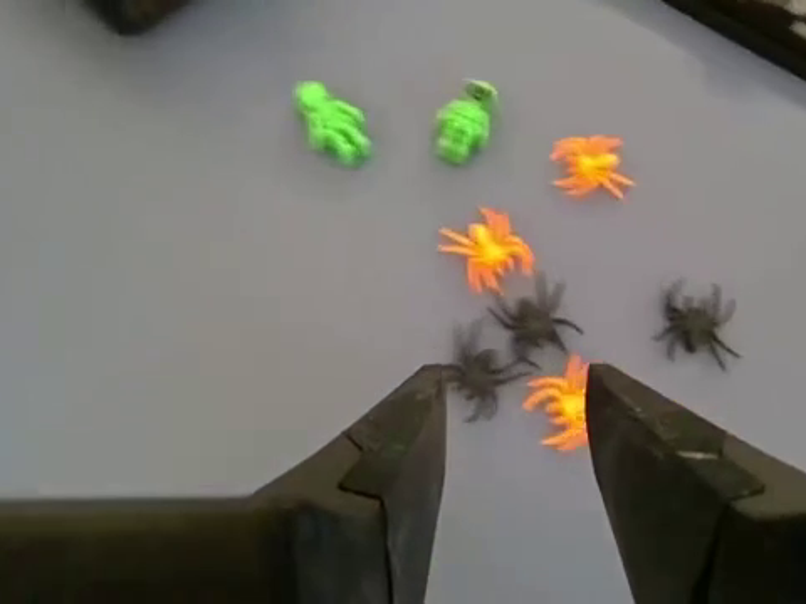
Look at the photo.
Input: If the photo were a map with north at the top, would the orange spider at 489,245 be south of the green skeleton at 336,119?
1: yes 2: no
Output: 1: yes
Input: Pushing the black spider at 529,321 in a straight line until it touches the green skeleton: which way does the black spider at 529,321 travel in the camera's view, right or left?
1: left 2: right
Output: 1: left
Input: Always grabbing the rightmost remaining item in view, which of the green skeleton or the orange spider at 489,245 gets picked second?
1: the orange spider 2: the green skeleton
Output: 2: the green skeleton
